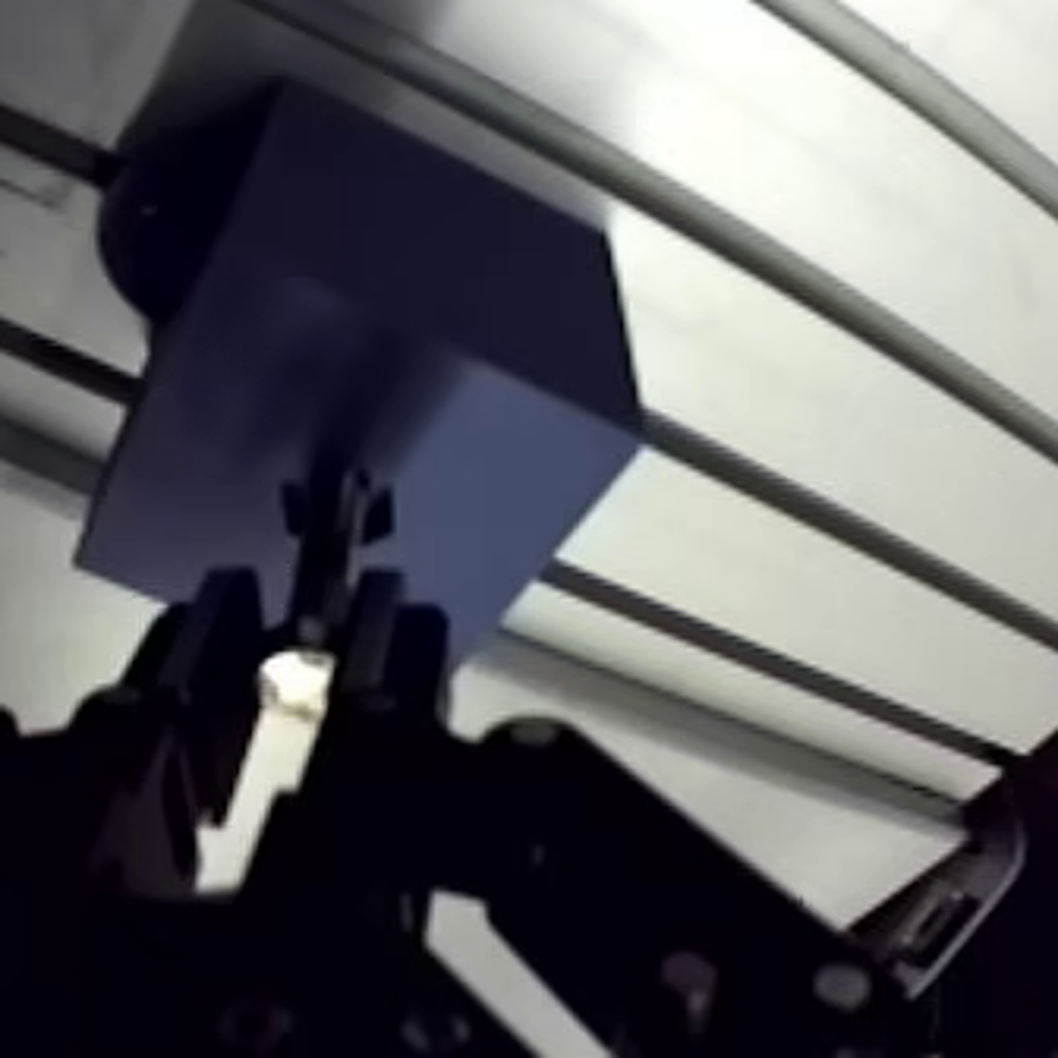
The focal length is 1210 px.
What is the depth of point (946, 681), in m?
0.342
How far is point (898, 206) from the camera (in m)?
0.242
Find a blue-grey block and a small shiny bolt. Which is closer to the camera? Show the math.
Blue-grey block: pixel (376, 300), depth ≈ 17.9 cm
Small shiny bolt: pixel (839, 977), depth ≈ 9.3 cm
Depths: 9.3 < 17.9
Closer to the camera: small shiny bolt
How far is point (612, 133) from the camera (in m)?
0.230
